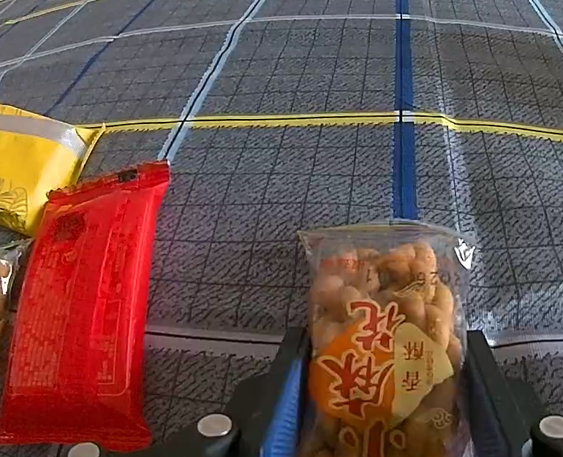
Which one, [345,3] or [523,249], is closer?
[523,249]

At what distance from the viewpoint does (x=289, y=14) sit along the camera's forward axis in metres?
0.276

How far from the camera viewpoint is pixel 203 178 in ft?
0.601

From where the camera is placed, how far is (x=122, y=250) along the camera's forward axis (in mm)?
149

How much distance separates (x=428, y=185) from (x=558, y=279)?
2.36 inches

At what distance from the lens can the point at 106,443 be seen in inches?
4.53

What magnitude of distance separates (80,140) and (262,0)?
0.578 feet

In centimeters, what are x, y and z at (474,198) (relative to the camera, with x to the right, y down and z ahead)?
(7.0, -1.1, 15.3)

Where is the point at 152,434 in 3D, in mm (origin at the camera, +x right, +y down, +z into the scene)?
(-41, 60, 119)

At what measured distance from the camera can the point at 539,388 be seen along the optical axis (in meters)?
0.105

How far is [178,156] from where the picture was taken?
7.70 inches

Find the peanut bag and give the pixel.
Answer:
(383, 353)

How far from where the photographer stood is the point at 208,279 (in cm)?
15.1

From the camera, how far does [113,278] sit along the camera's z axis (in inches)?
5.60

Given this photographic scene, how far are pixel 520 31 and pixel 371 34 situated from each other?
9.7 cm

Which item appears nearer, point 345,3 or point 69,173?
point 69,173

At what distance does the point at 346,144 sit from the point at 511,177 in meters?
0.068

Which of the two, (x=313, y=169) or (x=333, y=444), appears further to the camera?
(x=313, y=169)
